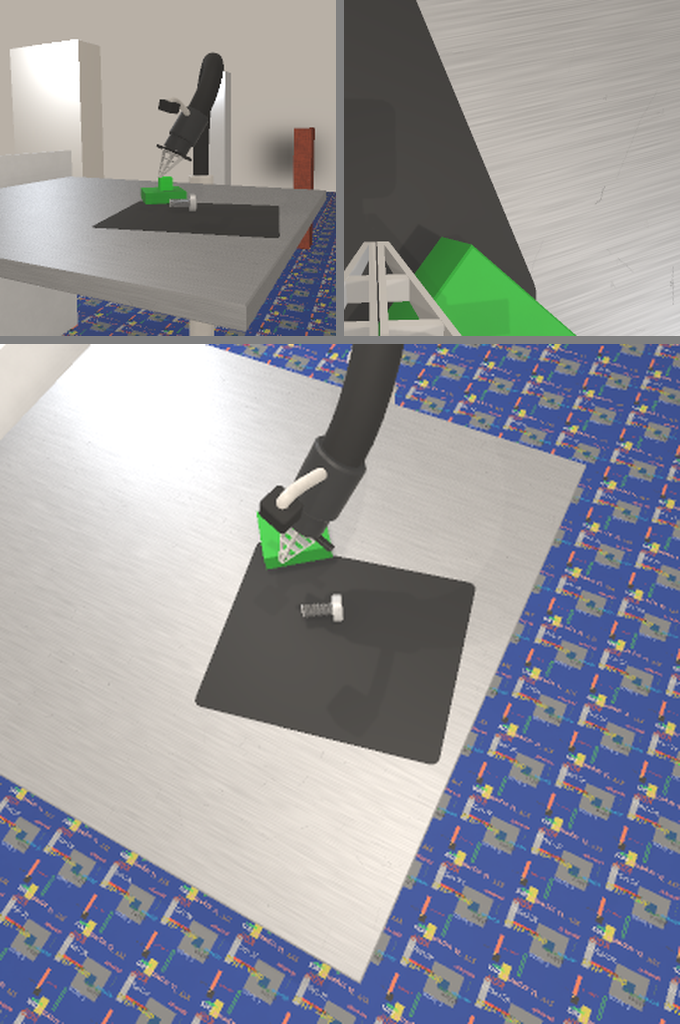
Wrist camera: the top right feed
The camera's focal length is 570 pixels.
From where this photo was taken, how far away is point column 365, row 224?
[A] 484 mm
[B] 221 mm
B
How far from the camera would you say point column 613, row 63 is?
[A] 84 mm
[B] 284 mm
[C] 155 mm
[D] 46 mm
B
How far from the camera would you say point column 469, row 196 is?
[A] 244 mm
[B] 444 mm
A
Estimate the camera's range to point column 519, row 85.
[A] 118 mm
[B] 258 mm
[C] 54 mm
B
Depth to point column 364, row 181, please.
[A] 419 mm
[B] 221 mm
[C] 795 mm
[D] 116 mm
B
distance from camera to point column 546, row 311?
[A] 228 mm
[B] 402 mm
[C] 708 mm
A
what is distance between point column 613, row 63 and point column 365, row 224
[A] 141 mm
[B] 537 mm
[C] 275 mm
A
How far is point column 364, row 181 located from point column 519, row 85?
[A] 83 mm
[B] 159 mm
A
